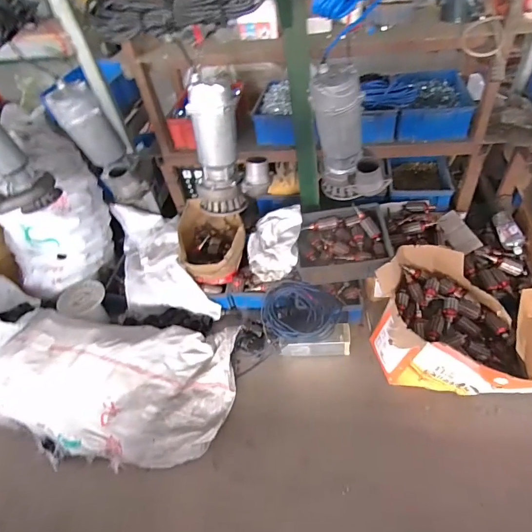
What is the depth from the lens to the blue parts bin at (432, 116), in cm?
169.7
